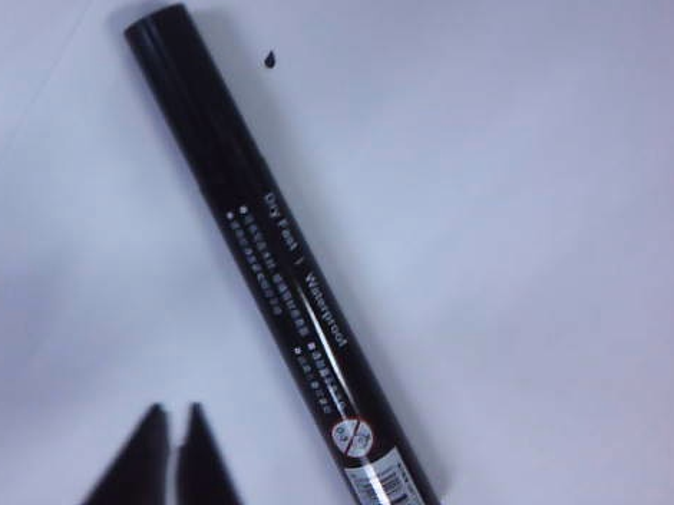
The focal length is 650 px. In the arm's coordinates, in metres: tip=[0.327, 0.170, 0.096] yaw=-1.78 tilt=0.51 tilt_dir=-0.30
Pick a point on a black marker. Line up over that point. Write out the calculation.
Black marker: pixel (343, 396)
Where the gripper would land: (194, 303)
Gap right in the picture ~ 0.034 m
Gap up in the picture ~ -0.016 m
Picture right, in the arm's axes = (cos(yaw), sin(yaw)) = (cos(-1.78), sin(-1.78)) = (-0.208, -0.978)
Picture up, in the arm's axes = (-sin(yaw), cos(yaw)) = (0.978, -0.208)
Move = gap right * picture right + gap up * picture up = 0.034 * (-0.208, -0.978) + (-0.016) * (0.978, -0.208) = (-0.023, -0.030) m
New position = tip + move = (0.327, 0.170) + (-0.023, -0.030) = (0.304, 0.140) m
Length of the move = sqrt((-0.023)**2 + (-0.030)**2) = 0.038 m
Lined up before the move (within 0.02 m)? 0.038 >= 0.02, so no
